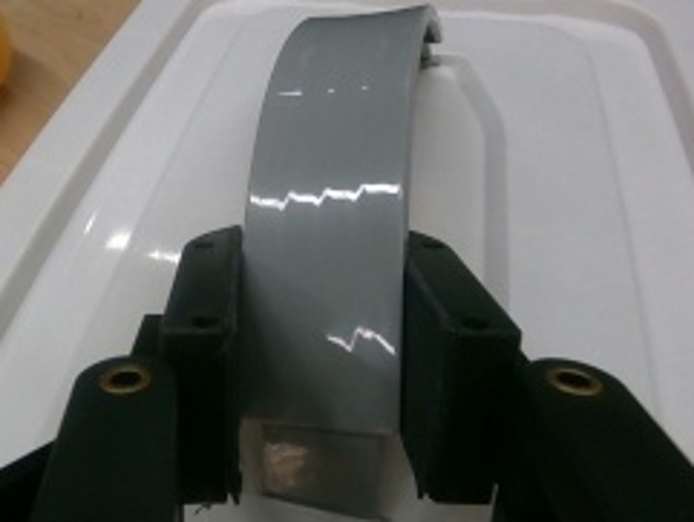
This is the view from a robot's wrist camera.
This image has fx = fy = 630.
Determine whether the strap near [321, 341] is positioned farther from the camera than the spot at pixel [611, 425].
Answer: yes
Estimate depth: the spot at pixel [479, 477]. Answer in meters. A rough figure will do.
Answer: Close to 0.08 meters.
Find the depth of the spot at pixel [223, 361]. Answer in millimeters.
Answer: The spot at pixel [223, 361] sits about 68 millimeters away.
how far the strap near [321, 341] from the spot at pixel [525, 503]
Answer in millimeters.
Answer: approx 32 millimeters
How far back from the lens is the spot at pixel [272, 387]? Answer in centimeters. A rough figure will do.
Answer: I'd estimate 9 centimeters.
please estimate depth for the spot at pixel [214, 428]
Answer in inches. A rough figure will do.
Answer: The camera is 3 inches from the spot at pixel [214, 428].
